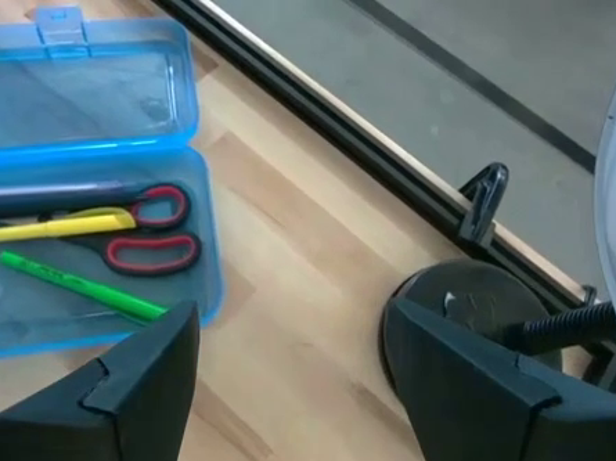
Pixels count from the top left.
Q1. Which side of the open blue supply box seen at x=47, y=208 do I nudge, left or right, so it ends up farther from the middle of the image?
A1. right

Q2. Which word, left or right, makes 'the green pen seen at x=83, y=283 is not to the ___ of the gripper' false from the camera's view?
A2. left

Q3. Splitting the image down the middle, would the left piece hold more or less of the green pen seen at x=83, y=283 than the right piece?
A3. more

